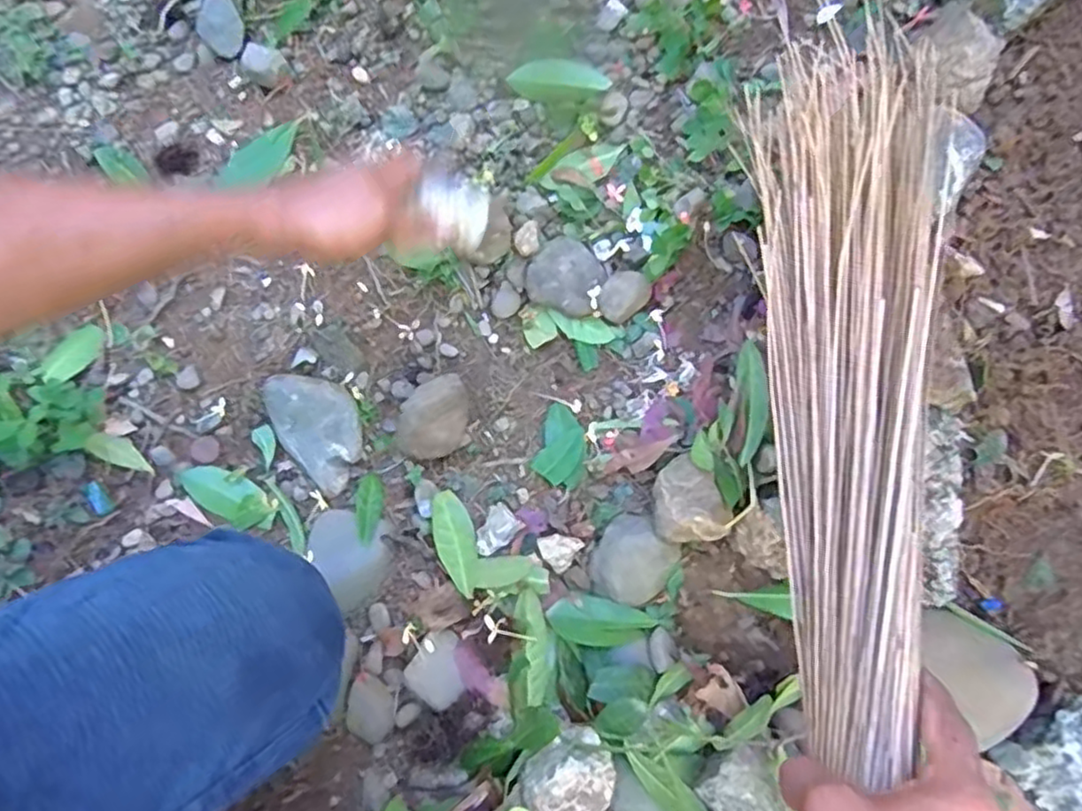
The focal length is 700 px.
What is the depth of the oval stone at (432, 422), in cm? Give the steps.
Endpoints: (433, 378), (433, 460)
True size ~ 7.3 cm
Size in pixels = 460 - 378 = 82 px
Depth = focal length * true size / size in pixels = 700 * 7.3 / 82 = 62.3 cm
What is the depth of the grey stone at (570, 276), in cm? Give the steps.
Endpoints: (534, 256), (602, 283)
True size ~ 6.9 cm
Size in pixels = sqrt((602 - 534)**2 + (283 - 256)**2) = 73 px
Depth = focal length * true size / size in pixels = 700 * 6.9 / 73 = 66.2 cm
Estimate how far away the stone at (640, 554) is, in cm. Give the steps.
Endpoints: (648, 517), (605, 597)
True size ~ 7.4 cm
Size in pixels = sqrt((648 - 605)**2 + (597 - 517)**2) = 91 px
Depth = focal length * true size / size in pixels = 700 * 7.4 / 91 = 56.9 cm
